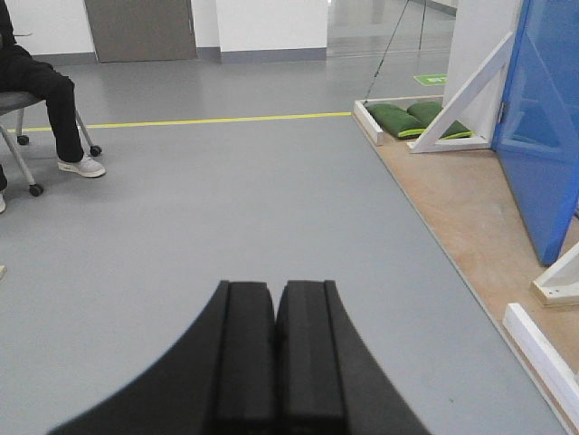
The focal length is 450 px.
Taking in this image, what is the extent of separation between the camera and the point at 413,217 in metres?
1.802

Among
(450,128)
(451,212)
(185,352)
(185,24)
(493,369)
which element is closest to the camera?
(185,352)

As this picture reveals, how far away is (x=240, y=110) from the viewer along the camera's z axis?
300.5cm

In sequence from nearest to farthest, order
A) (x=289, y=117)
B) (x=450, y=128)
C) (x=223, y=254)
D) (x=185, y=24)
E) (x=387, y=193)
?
(x=223, y=254), (x=387, y=193), (x=450, y=128), (x=289, y=117), (x=185, y=24)

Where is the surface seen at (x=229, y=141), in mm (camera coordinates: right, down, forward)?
(-278, -310, 2542)

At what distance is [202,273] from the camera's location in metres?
1.537

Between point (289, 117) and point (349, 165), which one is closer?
point (349, 165)

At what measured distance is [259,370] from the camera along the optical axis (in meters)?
0.099

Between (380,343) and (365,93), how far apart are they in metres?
2.310

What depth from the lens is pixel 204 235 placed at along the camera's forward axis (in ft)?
5.704

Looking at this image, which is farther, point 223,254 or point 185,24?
point 185,24

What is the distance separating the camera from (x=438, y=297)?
1.400 metres

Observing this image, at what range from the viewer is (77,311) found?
54.97 inches

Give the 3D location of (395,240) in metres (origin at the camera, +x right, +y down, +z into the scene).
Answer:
(0.438, 0.164, 1.668)

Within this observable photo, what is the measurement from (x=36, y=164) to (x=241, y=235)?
52.00 inches

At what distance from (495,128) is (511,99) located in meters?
0.203

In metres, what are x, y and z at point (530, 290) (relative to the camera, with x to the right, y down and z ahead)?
(0.782, 0.291, 1.394)

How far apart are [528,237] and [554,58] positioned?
65.0cm

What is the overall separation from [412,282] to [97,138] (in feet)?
6.624

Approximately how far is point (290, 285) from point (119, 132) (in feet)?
9.099

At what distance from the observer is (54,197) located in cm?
204.8

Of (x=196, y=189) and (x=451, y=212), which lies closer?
(x=451, y=212)

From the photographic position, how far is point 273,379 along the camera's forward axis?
9.7cm
